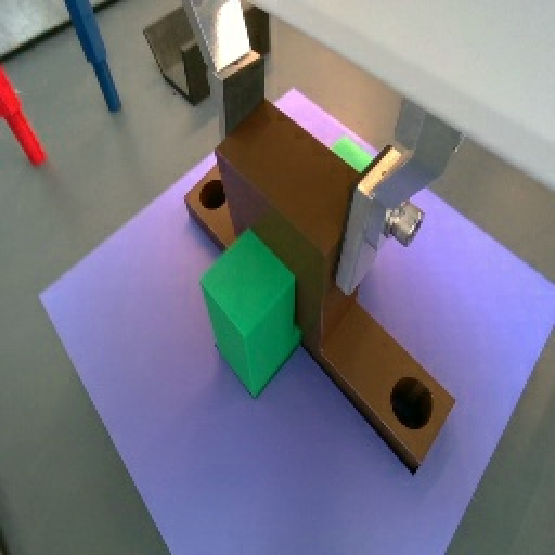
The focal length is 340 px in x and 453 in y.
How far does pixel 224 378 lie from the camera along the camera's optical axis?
0.185m

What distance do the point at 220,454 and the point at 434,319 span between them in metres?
0.133

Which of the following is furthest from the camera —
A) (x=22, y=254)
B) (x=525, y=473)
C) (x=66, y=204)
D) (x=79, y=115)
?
(x=79, y=115)

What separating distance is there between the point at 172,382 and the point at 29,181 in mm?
264

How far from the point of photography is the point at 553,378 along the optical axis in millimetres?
235

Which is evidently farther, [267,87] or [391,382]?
[267,87]

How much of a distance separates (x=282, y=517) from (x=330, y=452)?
0.106ft

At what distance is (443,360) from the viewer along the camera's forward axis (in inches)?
7.34

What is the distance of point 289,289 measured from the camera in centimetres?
14.5

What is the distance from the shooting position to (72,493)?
0.211 meters

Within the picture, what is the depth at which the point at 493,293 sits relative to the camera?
20.3 cm

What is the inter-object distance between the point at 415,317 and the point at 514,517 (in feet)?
0.354

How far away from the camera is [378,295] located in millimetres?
205

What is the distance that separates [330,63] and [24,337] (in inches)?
14.82

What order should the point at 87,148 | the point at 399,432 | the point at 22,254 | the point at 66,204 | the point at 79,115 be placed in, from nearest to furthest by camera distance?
the point at 399,432 → the point at 22,254 → the point at 66,204 → the point at 87,148 → the point at 79,115

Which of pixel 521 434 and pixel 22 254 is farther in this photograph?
pixel 22 254

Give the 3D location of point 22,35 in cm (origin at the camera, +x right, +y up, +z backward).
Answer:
(-31.7, 23.4, -43.1)

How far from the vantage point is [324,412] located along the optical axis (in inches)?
6.92

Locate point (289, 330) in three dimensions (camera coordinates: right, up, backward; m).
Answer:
(0.009, -0.019, -0.170)

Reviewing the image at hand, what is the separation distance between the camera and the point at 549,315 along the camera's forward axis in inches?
7.71

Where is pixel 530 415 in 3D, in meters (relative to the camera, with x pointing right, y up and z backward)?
(0.173, -0.068, -0.225)

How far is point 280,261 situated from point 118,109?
31.8cm
